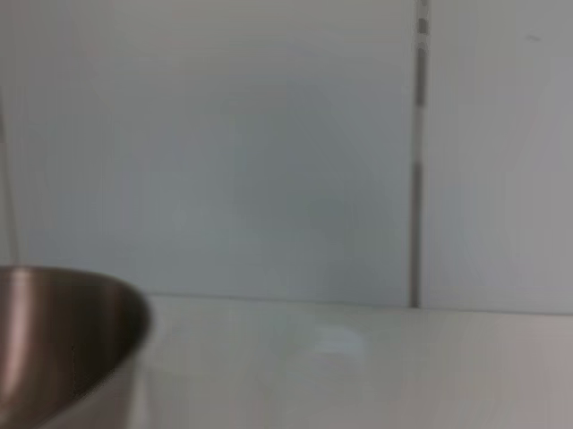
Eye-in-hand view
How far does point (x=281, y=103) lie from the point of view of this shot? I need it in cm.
44.2 cm.
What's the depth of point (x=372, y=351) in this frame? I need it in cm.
38.4 cm.
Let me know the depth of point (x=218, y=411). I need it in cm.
31.4 cm.
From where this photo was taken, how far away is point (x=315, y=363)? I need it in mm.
370 mm.
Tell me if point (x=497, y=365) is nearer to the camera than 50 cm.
Yep.
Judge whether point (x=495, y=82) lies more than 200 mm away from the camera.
Yep.
